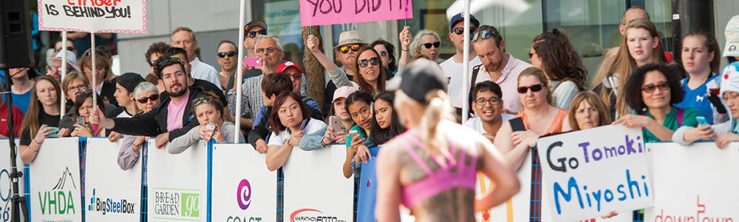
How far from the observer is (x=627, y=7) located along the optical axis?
22.7 metres

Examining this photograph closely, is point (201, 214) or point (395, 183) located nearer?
point (395, 183)

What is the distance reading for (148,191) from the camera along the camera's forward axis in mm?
15398

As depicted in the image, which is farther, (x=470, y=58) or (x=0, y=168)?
(x=0, y=168)

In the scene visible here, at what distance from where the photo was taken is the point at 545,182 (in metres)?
10.1

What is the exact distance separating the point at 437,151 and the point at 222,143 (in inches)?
316

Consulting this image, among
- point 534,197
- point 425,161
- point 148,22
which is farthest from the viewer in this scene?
point 148,22

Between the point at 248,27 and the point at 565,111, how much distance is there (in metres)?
7.69

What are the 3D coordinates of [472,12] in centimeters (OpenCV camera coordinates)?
(175, -167, 2592)

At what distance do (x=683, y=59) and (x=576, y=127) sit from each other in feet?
2.92

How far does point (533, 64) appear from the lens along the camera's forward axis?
40.5ft

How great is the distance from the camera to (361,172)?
39.3 feet

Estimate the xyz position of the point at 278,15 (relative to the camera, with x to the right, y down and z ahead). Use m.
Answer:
(-1.79, -1.88, 30.16)

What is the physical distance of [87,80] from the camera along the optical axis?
757 inches

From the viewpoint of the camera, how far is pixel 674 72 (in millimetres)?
9766

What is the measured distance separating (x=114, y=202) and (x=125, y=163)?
62 centimetres

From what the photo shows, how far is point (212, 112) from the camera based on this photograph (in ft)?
45.9

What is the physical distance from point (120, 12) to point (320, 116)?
4054 mm

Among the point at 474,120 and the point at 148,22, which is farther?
the point at 148,22

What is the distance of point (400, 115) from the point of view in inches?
258

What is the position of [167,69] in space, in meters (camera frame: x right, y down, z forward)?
(-1.98, -0.41, 14.91)

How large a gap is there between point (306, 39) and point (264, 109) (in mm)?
4010

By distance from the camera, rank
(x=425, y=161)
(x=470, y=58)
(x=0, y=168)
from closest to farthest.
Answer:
(x=425, y=161), (x=470, y=58), (x=0, y=168)
